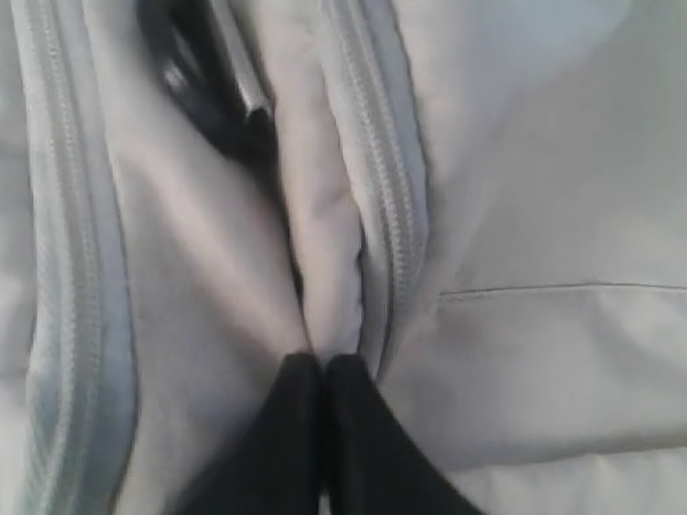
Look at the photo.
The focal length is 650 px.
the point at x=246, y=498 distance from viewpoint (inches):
2.9
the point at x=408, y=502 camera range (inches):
2.9
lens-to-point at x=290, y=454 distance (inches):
3.3
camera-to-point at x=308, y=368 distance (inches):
4.3
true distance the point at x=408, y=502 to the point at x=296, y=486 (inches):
0.5
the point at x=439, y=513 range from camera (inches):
2.8
